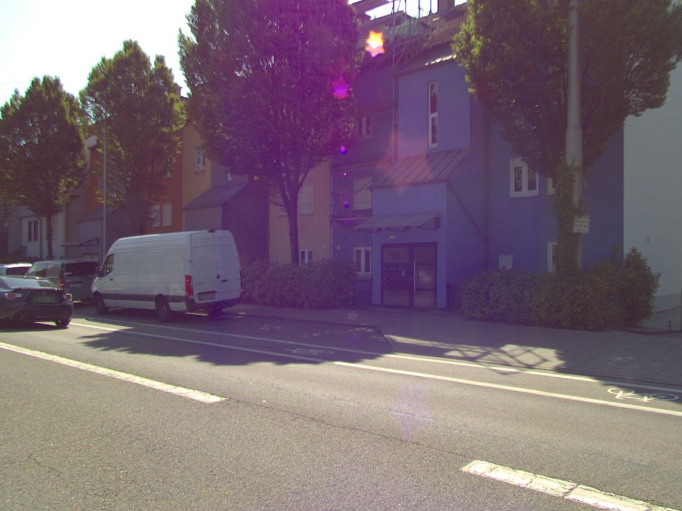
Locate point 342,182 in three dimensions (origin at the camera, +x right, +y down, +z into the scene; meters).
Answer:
(0.06, -2.91, 23.16)

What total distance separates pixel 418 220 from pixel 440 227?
667 mm

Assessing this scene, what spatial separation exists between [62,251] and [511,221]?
3292cm

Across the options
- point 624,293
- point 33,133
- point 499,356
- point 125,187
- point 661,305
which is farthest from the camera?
point 33,133

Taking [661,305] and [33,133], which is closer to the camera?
[661,305]

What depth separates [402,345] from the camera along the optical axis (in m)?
12.0

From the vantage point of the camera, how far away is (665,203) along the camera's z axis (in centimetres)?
1913

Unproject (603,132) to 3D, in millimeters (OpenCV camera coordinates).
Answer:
(7669, -3473, 16477)

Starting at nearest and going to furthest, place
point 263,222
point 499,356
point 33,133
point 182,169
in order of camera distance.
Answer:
point 499,356 < point 263,222 < point 182,169 < point 33,133

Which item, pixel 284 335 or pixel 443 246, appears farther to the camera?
pixel 443 246

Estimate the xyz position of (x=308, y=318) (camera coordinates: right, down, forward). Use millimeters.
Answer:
(-945, 1782, 16567)

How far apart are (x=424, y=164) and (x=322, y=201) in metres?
6.34

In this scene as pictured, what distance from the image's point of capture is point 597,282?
42.7ft

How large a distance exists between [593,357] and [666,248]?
1122 centimetres

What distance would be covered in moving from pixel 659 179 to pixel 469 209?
6.58 metres

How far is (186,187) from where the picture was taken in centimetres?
3087

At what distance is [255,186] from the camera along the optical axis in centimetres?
2581

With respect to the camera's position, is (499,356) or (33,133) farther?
(33,133)

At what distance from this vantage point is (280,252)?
25.7m

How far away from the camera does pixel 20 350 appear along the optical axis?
964 centimetres

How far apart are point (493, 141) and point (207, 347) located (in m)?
12.1

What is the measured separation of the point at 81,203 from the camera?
39.7 metres

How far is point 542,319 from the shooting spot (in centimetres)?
1362
